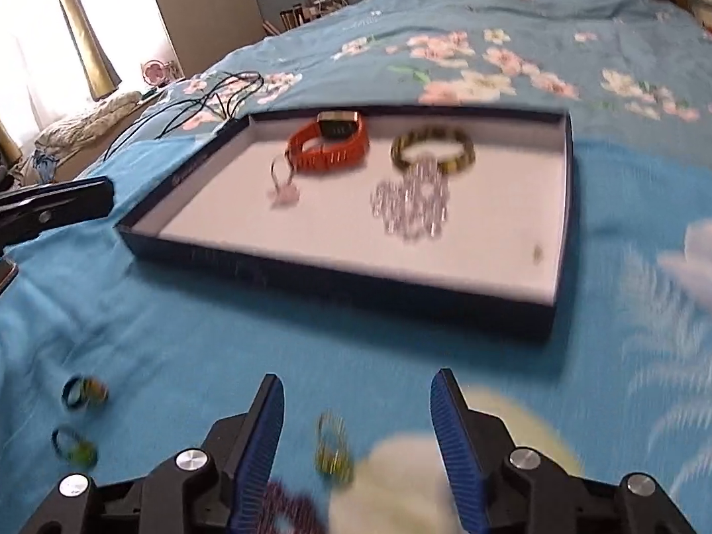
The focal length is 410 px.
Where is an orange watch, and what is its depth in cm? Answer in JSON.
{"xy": [338, 128], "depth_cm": 32.9}
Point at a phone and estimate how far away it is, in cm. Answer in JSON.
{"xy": [4, 269], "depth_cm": 34.1}
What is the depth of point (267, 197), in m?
0.30
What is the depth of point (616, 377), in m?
0.14
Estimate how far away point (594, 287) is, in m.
0.18
